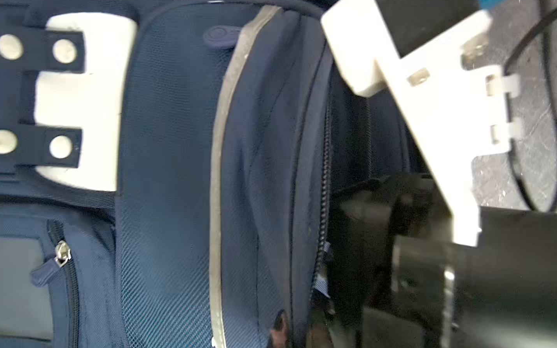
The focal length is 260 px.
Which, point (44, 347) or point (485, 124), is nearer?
point (485, 124)

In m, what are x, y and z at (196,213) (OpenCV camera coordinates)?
(-0.042, 0.020, 0.142)

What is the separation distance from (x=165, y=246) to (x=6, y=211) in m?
0.128

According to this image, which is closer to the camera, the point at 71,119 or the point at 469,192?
the point at 469,192

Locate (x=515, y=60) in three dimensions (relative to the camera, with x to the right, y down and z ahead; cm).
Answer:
(22.9, -10.2, 23.4)

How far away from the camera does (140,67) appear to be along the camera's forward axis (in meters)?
0.161

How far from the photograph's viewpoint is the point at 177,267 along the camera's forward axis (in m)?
0.142

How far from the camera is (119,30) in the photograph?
17.1 cm

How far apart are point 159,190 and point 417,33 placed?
138 mm

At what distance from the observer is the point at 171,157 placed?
0.149 meters

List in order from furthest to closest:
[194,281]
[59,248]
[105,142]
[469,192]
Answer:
[59,248]
[105,142]
[194,281]
[469,192]

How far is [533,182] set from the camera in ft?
0.770

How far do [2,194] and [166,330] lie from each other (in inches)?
5.80

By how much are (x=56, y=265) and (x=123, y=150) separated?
104mm

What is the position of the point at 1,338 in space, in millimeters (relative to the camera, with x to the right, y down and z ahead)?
(-211, 119, 217)

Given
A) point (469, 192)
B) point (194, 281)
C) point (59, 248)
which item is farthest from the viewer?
point (59, 248)

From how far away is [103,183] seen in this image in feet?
0.563

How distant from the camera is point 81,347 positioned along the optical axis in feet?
0.652

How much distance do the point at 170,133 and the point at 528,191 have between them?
0.319 metres

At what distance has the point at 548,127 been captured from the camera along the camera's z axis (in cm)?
23.2

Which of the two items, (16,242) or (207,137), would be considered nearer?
(207,137)

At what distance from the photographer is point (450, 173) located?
0.254ft

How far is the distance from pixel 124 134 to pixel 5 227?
0.122 meters
